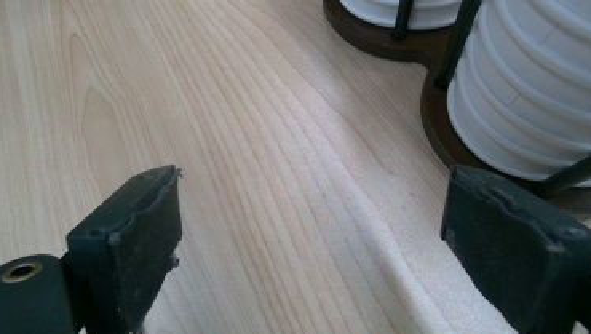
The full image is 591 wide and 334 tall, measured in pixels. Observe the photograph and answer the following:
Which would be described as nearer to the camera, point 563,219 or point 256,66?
point 563,219

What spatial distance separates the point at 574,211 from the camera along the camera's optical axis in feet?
0.473

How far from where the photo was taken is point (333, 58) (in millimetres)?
204

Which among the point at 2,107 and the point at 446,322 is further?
the point at 2,107

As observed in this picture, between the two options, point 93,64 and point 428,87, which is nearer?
point 428,87

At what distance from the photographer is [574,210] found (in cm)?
14.4

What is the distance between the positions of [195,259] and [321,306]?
63 mm

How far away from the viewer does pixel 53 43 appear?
0.244m

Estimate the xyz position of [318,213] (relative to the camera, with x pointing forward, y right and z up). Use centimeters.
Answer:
(16.7, 1.1, -2.2)

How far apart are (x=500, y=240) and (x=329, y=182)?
10.2cm

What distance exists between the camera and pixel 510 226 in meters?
0.071

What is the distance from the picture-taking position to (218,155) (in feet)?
0.615

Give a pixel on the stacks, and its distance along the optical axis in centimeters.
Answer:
[553,95], 10.8 centimeters

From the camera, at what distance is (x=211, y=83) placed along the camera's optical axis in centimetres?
20.9

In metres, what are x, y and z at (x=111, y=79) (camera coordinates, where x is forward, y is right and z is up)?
(0.222, -0.121, 0.058)

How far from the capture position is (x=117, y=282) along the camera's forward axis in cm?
6.4

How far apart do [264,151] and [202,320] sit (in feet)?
0.287
